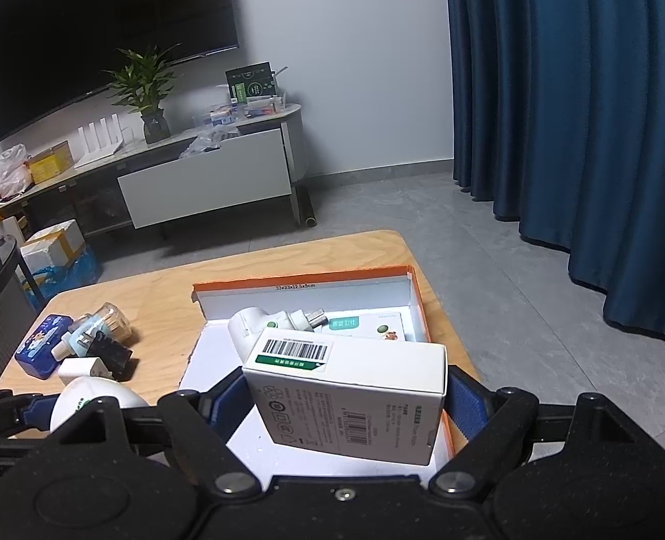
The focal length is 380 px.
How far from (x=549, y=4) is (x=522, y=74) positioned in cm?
30.6

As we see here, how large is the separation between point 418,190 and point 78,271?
1477 millimetres

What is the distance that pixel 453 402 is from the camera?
0.106 m

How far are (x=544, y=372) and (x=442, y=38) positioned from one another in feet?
4.774

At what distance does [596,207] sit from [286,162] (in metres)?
0.979

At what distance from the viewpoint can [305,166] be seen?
4.712ft

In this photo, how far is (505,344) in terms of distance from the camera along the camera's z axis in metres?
0.804

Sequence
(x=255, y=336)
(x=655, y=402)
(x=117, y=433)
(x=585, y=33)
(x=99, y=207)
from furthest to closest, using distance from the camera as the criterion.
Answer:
(x=99, y=207) > (x=585, y=33) > (x=655, y=402) > (x=255, y=336) > (x=117, y=433)

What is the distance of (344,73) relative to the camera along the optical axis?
1.489m

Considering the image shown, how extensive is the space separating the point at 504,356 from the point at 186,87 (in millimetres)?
1589

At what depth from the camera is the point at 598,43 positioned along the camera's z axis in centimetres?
62.7

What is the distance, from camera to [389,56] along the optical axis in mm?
1457

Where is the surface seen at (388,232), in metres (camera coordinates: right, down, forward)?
(0.080, -0.053, 0.530)

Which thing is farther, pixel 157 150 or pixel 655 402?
pixel 157 150

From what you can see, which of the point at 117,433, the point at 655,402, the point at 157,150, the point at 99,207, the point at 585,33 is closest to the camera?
the point at 117,433

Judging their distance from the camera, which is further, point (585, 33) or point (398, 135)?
point (398, 135)

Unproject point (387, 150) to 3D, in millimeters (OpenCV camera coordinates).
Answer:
(255, -569, 1709)

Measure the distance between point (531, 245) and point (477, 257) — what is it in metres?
0.221

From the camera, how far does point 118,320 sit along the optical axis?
1.206 feet

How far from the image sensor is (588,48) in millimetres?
704

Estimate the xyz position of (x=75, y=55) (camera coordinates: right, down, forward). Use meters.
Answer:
(-1.152, -0.967, 1.175)

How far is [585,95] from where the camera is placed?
783mm

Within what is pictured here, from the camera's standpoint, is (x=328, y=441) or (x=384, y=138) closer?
(x=328, y=441)
